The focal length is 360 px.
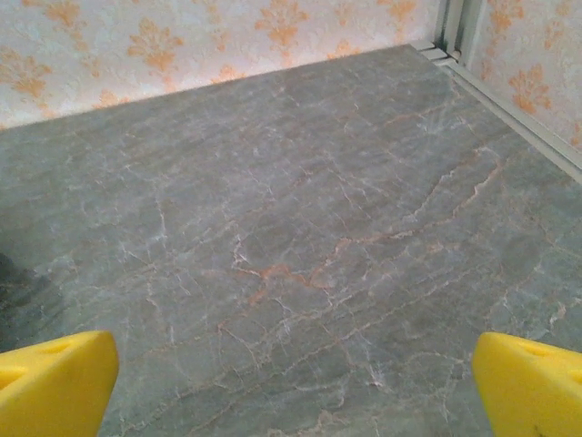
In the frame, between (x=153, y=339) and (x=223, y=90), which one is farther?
(x=223, y=90)

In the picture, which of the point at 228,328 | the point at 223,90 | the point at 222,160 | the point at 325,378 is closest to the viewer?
the point at 325,378

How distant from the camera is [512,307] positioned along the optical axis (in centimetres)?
17.6

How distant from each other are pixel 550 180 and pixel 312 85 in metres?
0.225

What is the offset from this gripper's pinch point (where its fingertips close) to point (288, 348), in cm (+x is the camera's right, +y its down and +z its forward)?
(-0.3, 3.0, 8.1)

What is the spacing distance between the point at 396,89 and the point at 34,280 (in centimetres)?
32.4

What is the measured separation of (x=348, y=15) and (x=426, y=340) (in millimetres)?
374

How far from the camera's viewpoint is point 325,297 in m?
0.192

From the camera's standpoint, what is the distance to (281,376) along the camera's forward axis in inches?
6.52

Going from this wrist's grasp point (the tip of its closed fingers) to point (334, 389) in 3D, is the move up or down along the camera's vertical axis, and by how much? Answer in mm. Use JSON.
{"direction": "down", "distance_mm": 43}

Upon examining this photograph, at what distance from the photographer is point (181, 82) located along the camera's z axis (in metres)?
0.412

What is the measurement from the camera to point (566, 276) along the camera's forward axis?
7.24 inches

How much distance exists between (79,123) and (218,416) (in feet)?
1.082

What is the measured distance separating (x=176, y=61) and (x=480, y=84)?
0.322m

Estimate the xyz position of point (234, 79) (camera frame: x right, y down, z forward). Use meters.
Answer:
(-0.066, -0.148, 0.387)

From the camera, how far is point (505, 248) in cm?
20.0

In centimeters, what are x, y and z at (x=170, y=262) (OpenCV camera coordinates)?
(-7.7, 2.9, 22.0)

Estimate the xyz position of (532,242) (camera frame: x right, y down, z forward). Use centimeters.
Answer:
(13.5, 1.5, 20.0)

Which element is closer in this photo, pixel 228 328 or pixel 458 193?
pixel 228 328

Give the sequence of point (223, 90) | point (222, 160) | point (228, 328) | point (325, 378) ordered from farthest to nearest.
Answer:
point (223, 90)
point (222, 160)
point (228, 328)
point (325, 378)

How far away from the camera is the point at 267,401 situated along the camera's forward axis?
159 mm

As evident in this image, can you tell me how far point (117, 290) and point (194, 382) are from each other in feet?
0.259

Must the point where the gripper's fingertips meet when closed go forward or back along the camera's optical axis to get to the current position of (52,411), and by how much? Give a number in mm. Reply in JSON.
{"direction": "back", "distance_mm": 23}

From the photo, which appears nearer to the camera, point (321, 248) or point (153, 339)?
point (153, 339)

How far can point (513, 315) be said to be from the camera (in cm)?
17.3

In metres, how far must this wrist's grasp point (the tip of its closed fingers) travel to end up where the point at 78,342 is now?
0.052

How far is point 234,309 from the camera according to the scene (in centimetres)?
19.3
